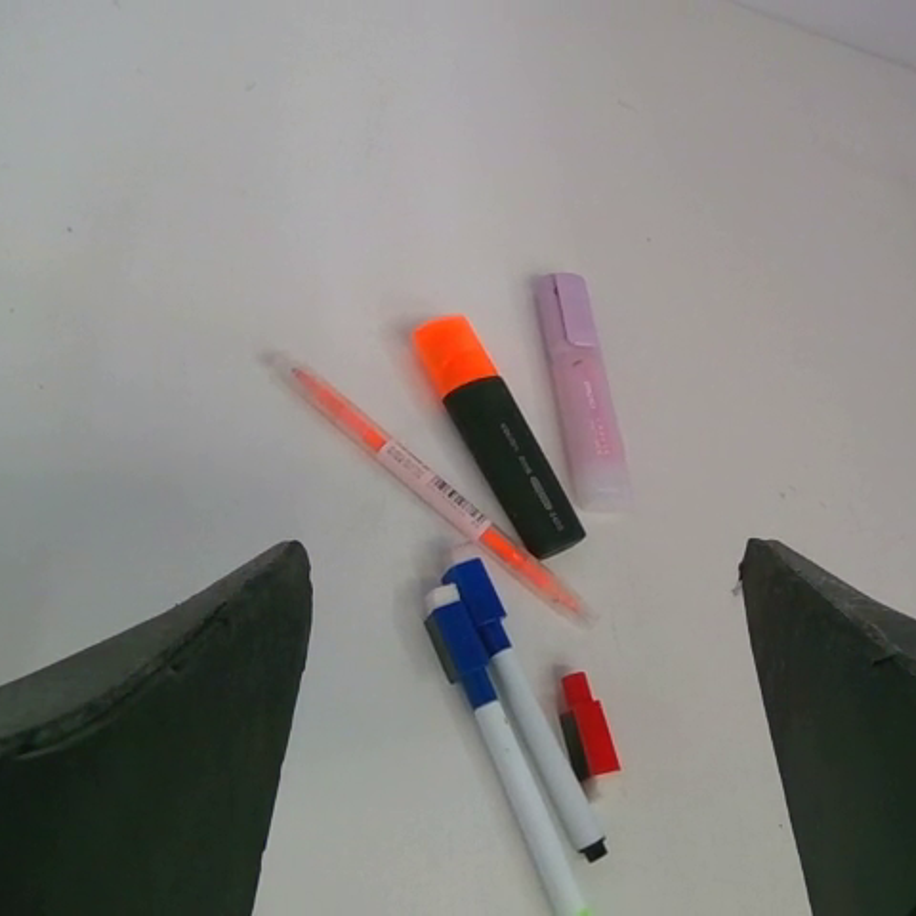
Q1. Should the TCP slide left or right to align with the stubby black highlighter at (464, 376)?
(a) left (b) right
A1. a

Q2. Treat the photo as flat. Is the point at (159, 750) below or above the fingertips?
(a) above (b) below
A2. b

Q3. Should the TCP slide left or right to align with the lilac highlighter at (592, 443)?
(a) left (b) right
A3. b

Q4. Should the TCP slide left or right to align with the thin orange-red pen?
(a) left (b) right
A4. a

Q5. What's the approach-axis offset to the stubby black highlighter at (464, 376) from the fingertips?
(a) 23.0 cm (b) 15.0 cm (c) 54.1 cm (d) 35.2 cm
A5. b

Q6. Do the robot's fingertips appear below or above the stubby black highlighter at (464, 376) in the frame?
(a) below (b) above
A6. a

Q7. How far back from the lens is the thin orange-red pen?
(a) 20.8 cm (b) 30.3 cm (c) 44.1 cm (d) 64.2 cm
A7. b

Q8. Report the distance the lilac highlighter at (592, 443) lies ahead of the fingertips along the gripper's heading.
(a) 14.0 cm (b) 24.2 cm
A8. a

